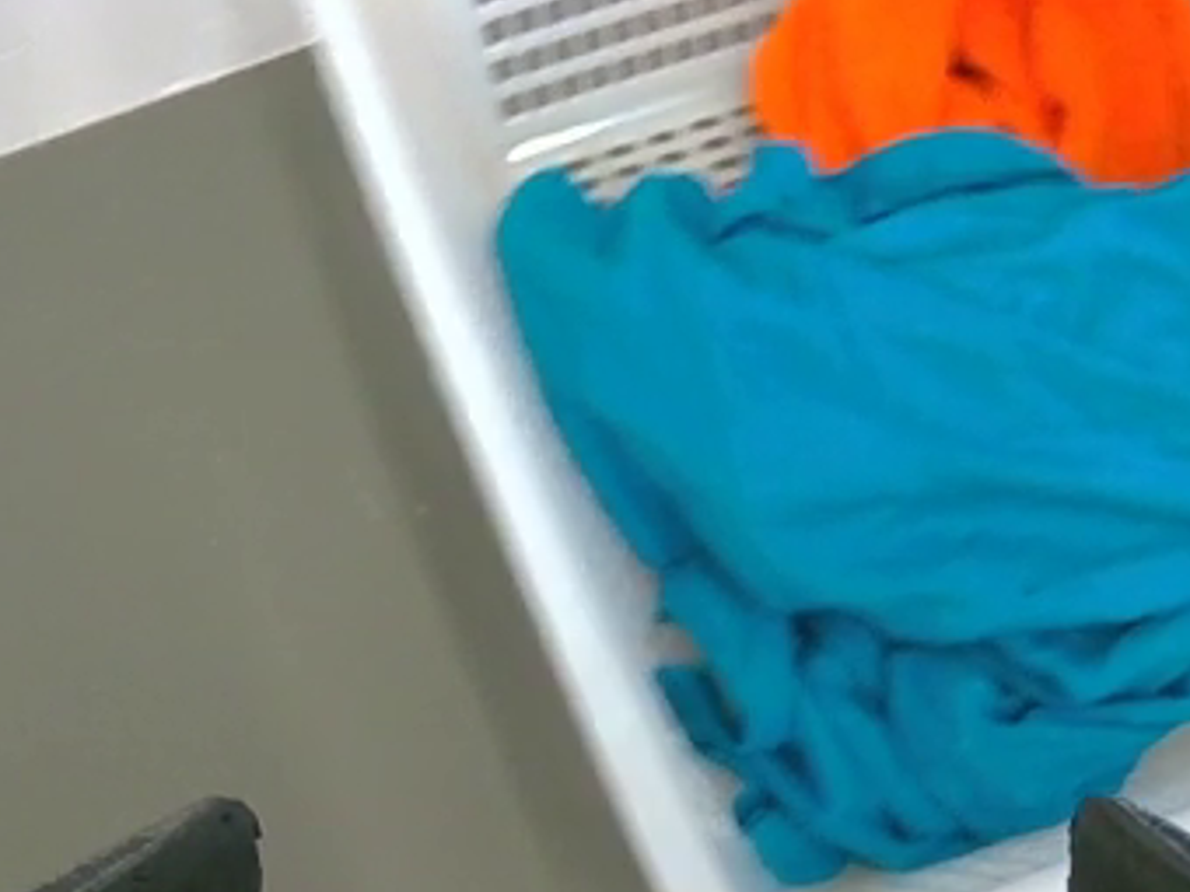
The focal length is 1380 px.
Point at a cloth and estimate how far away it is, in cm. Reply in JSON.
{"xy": [967, 439], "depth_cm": 32.1}
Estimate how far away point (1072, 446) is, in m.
0.323
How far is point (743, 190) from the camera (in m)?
0.370
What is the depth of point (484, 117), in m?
0.455
